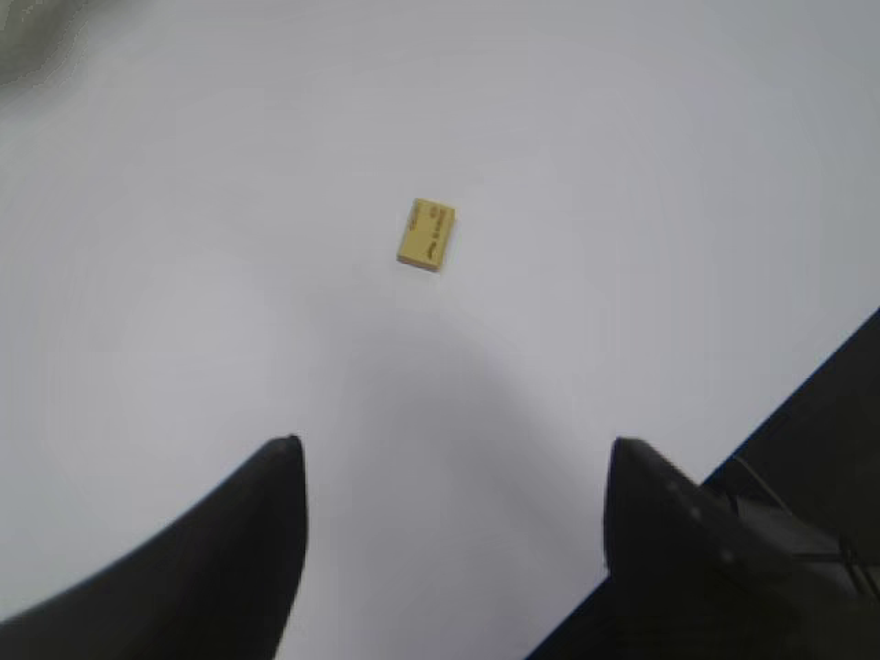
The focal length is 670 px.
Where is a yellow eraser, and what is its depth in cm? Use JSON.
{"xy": [429, 227], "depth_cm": 32.9}
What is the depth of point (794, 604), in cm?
7.0
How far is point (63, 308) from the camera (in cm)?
31.3
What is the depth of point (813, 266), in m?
0.355
